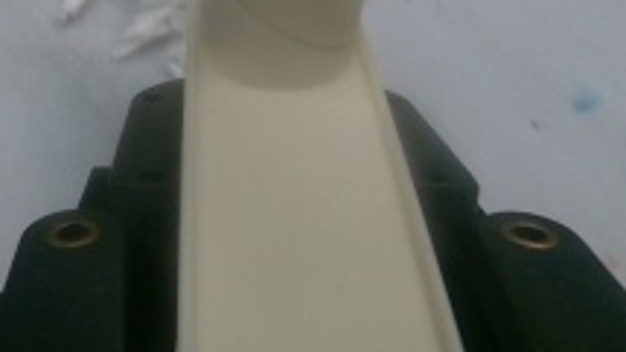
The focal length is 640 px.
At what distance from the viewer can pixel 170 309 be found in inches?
2.97

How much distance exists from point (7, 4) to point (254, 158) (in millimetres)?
176

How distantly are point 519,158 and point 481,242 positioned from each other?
0.481ft

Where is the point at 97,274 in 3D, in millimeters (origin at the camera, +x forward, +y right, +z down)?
(65, -22, 10)

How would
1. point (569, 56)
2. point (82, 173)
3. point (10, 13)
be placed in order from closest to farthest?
point (82, 173) < point (10, 13) < point (569, 56)

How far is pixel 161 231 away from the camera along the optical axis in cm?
7.9

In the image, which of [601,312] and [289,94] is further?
[289,94]

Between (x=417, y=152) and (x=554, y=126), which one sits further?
(x=554, y=126)

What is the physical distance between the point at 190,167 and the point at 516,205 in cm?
14.5

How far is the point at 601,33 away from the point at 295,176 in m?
0.208

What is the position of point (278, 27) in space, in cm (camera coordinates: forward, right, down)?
(9.0, -0.5, -2.1)

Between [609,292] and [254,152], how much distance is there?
0.140ft

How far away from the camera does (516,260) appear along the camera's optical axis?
2.87 inches

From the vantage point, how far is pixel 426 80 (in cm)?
22.5

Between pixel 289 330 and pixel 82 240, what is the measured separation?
2.5 centimetres

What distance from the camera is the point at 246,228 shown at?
0.078 m

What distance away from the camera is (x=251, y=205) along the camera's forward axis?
80 mm

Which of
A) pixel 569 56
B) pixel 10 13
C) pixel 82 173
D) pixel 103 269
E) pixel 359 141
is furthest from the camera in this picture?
pixel 569 56

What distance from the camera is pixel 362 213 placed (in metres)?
0.081

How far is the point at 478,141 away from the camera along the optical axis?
215mm

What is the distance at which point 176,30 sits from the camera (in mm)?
218

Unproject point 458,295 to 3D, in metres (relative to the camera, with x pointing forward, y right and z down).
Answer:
(0.078, 0.016, 0.014)

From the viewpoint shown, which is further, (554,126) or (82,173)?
(554,126)
